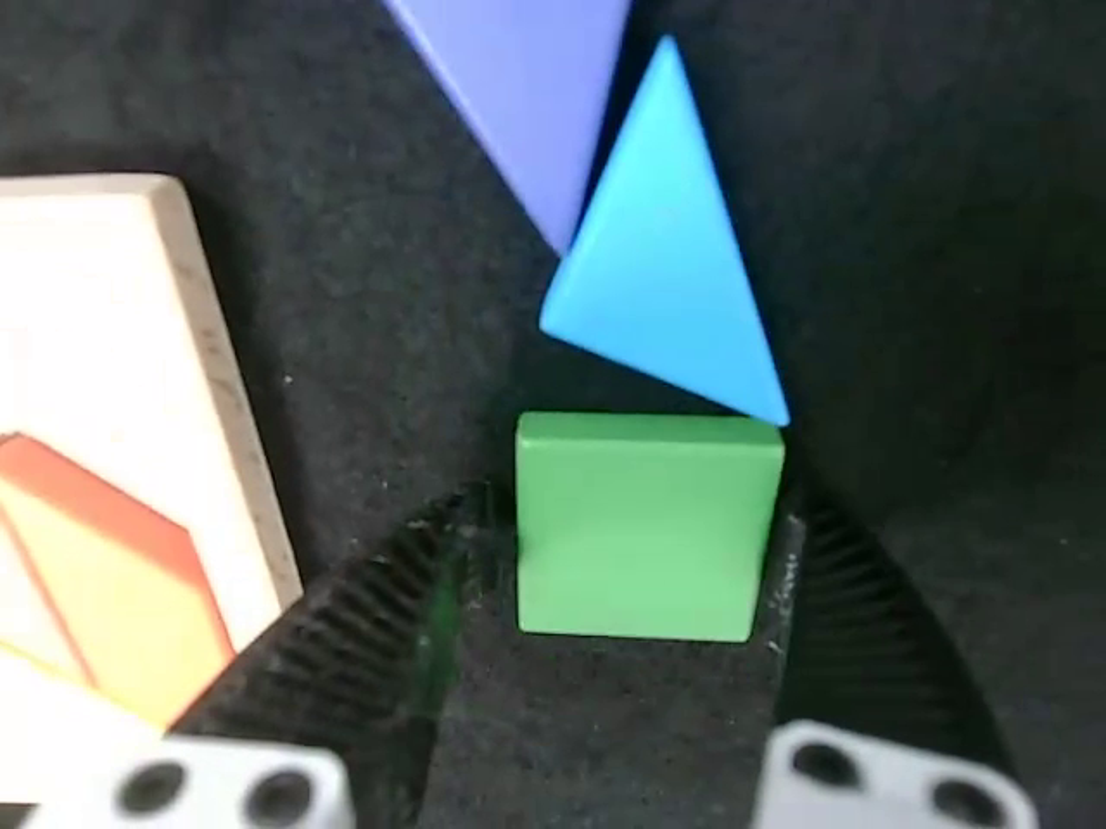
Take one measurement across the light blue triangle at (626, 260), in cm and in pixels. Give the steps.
True span: about 2.2 cm
Edges: (551, 284), (733, 228)
Span in the image = sqrt((733 - 551)^2 + (284 - 228)^2) = 190 px
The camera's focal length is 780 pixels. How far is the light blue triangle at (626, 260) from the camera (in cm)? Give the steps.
Depth = focal length * true span / span in the image = 780 * 2.2 / 190 = 9.0 cm
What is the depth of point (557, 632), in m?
0.13
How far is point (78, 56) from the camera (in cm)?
9.0
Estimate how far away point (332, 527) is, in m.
0.12
